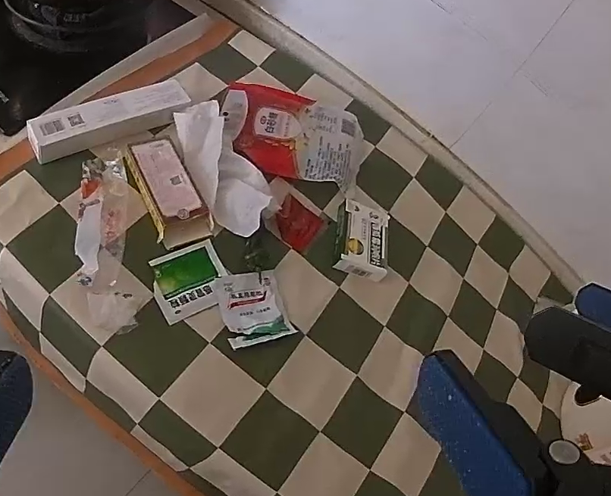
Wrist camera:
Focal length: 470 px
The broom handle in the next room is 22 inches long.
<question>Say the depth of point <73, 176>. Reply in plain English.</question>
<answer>Roughly 0.475 m.</answer>
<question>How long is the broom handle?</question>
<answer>The broom handle is 22 inches long.</answer>
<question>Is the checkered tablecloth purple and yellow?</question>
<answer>No, it's dark green and cream.</answer>
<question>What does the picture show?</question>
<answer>Small boxes, packets, wrappers and a crumpled white tissue lie on a green-and-cream checkered tablecloth, with dark blue and black gripper parts at the edge.</answer>
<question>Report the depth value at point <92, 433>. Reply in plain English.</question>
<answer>Point <92, 433> sits about 1.009 m away.</answer>
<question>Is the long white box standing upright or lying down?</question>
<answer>The long white box is lying down.</answer>
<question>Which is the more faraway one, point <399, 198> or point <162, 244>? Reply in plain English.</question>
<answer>The farther one is point <399, 198>.</answer>
